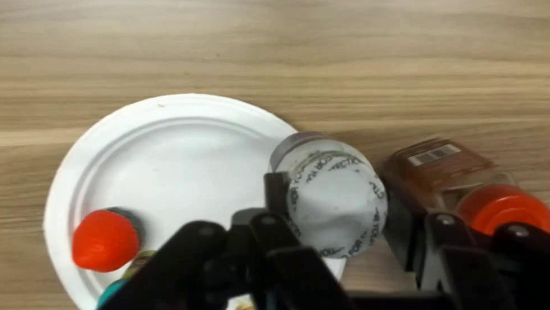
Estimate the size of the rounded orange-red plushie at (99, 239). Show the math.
Actual size ≈ 4.5 cm
Edges: (73, 234), (138, 248)
Size in the image = √((138 - 73)² + (248 - 234)²) = 66 px
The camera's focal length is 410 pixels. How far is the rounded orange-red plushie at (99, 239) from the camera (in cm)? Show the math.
Depth = focal length × actual size / size in the image = 410 × 4.5 / 66 = 28.0 cm
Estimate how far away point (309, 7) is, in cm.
27.9
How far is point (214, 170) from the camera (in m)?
0.306
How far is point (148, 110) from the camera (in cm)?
27.6
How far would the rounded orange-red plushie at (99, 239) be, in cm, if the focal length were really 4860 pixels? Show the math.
Depth = focal length × actual size / size in the image = 4860 × 4.5 / 66 = 331.4 cm
